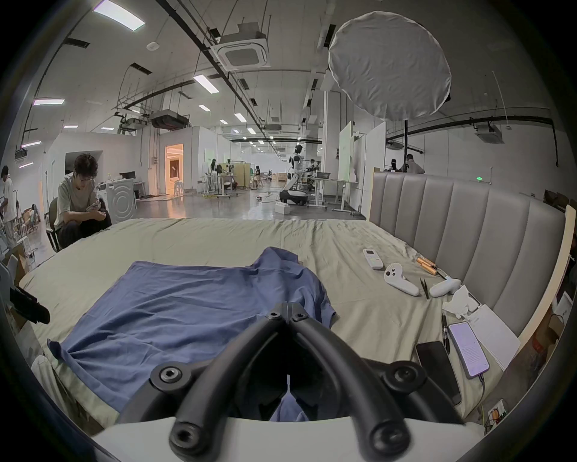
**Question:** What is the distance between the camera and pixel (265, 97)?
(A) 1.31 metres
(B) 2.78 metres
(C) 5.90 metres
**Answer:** C

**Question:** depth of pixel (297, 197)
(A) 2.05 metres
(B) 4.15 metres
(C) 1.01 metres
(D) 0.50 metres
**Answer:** B

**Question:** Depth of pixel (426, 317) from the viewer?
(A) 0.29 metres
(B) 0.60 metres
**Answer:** A

